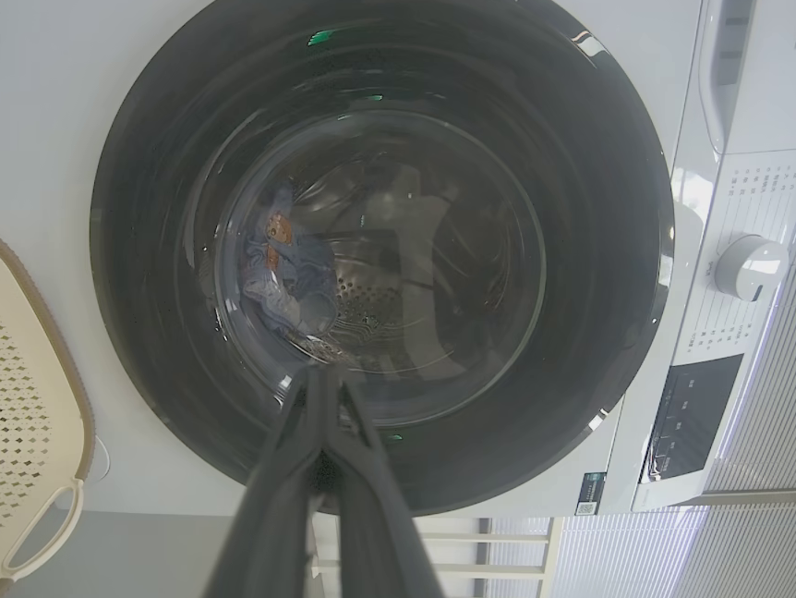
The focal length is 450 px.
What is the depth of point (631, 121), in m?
0.317
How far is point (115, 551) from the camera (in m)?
0.767
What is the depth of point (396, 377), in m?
0.479
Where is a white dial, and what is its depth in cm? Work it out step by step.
Location: (752, 265)
Endpoints: (721, 256), (782, 279)
Span in the image = sqrt((782 - 721)^2 + (279 - 256)^2) = 65 px
Physical span ≈ 5.8 cm
Distance = focal length * physical span / span in the image = 450 * 5.8 / 65 = 40.2 cm
